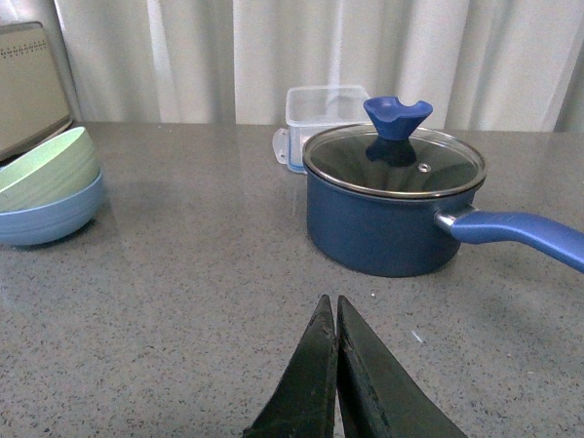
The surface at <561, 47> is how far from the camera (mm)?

Its depth is about 633 millimeters.

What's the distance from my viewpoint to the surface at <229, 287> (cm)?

Maybe 34.0 centimeters.

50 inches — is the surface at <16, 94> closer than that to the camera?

yes

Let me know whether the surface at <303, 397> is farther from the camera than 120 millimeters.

no

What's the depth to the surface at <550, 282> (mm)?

Close to 346 millimeters.

